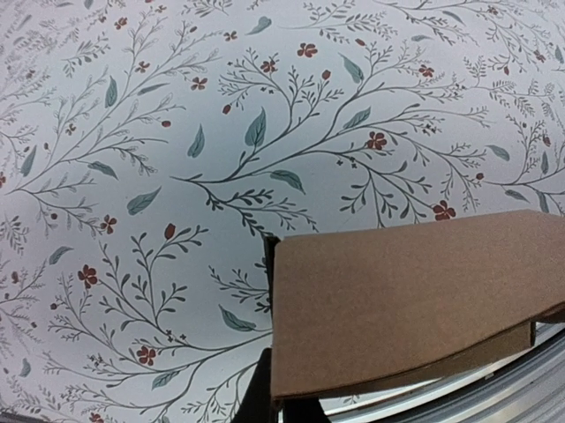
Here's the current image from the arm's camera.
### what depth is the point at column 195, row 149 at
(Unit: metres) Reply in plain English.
The camera is separated from the point at column 195, row 149 by 0.215 metres.

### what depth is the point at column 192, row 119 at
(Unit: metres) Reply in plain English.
The camera is separated from the point at column 192, row 119 by 0.219 metres.

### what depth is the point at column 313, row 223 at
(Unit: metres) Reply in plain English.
The camera is separated from the point at column 313, row 223 by 0.203 metres.

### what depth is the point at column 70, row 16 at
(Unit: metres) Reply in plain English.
The camera is separated from the point at column 70, row 16 by 0.252 metres.

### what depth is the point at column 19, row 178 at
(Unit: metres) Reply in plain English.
The camera is separated from the point at column 19, row 178 by 0.218 metres.

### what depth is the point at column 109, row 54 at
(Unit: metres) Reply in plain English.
The camera is separated from the point at column 109, row 54 by 0.236 metres.

